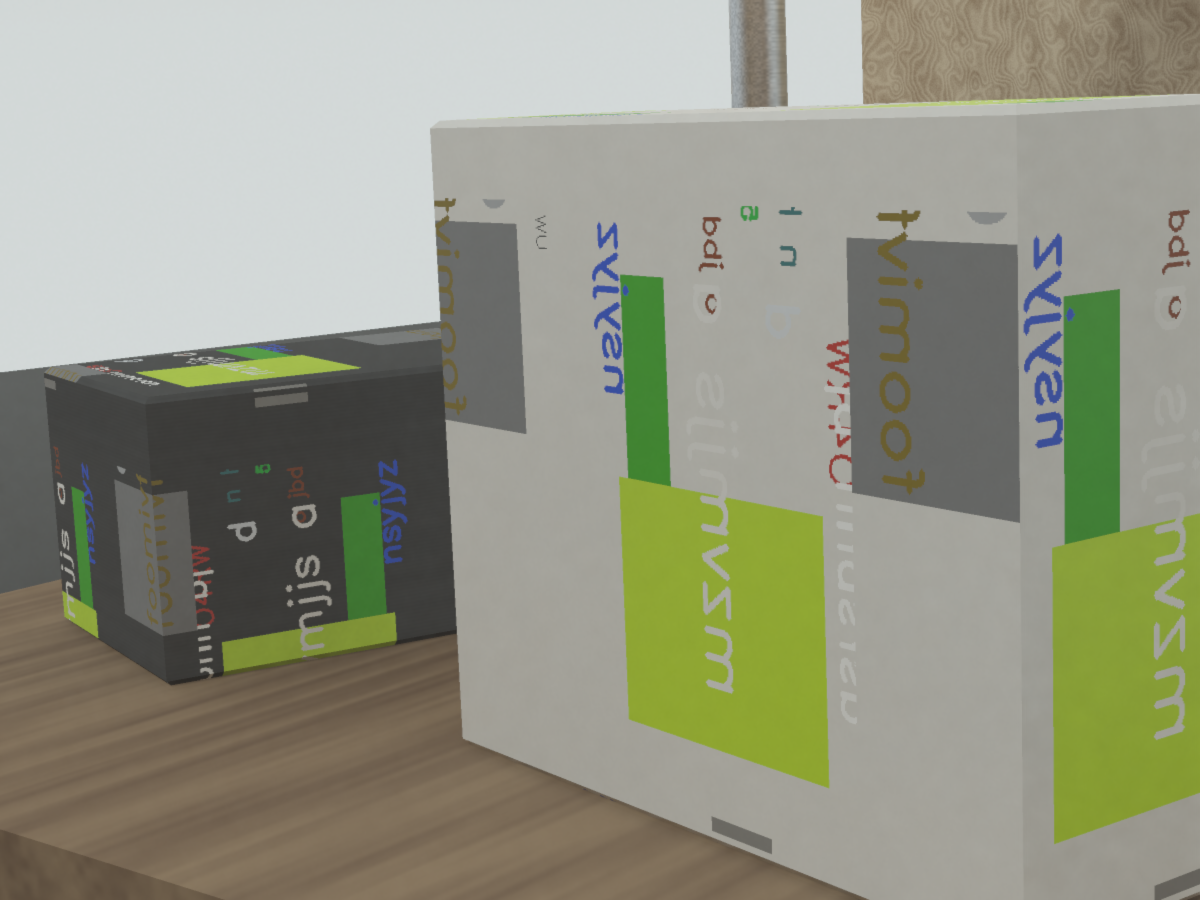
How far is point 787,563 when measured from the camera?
193 mm

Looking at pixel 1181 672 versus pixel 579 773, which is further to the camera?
pixel 579 773

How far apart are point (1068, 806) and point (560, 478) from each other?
0.219ft

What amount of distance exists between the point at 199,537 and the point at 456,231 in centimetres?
6.5

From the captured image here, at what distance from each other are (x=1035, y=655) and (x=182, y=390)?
0.14 meters

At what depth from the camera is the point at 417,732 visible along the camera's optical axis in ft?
0.82

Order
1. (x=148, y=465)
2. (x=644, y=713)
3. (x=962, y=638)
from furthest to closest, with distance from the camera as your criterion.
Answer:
(x=148, y=465) → (x=644, y=713) → (x=962, y=638)

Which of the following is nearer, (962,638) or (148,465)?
(962,638)

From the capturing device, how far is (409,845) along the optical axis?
0.693 feet

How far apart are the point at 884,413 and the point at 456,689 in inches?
4.00

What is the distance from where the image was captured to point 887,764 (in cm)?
18.6

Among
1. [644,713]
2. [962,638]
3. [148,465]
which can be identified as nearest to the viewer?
[962,638]

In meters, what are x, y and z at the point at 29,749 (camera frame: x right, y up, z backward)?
(-0.067, -0.035, -0.249)

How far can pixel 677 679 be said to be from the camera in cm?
20.9

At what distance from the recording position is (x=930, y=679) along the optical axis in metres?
0.18

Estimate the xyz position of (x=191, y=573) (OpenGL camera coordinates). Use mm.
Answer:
(-52, -16, -272)

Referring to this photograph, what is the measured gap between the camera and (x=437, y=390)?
0.29 metres

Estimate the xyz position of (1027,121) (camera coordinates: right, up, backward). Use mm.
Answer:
(33, 25, -165)

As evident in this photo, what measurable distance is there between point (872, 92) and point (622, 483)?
751 millimetres

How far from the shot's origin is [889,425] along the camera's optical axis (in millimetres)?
180

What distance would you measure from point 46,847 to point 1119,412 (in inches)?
4.56

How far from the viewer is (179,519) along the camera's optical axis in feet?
0.89

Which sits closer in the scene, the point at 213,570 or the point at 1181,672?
the point at 1181,672
